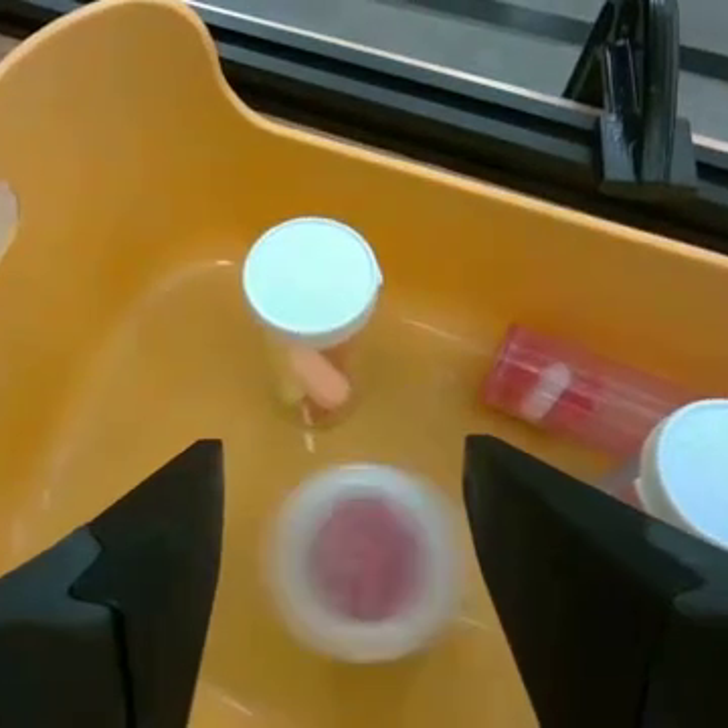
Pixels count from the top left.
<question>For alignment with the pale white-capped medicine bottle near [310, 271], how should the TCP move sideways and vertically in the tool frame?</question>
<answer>8 mm to the left and 27 mm up, then it's aligned.</answer>
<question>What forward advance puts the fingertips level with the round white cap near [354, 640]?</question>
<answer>Roughly 21 mm.</answer>
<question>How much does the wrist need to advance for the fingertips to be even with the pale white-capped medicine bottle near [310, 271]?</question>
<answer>Around 30 mm to go.</answer>
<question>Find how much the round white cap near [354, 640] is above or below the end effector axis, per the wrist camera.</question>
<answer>Move 55 mm down.</answer>
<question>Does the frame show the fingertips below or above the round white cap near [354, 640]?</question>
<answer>The fingertips appear above the round white cap near [354, 640] in the frame.</answer>
